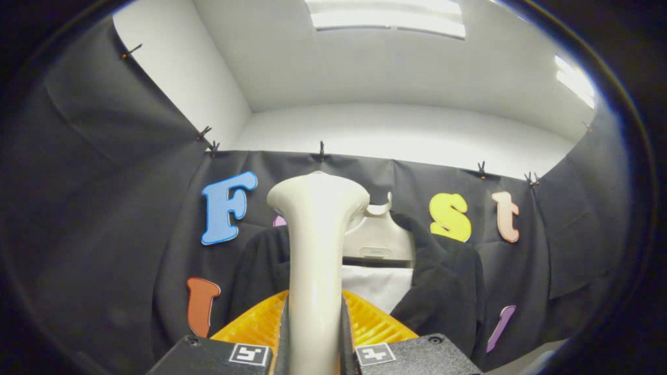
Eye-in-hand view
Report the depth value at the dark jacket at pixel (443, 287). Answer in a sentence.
The depth is 211 mm.
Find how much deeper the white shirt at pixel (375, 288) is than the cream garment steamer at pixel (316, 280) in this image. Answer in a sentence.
The gap is 120 mm.
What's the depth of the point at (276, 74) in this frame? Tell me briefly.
Around 1550 mm.
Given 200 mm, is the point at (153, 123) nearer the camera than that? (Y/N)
N
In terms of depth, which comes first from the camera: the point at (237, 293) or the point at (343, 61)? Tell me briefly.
Should be the point at (237, 293).
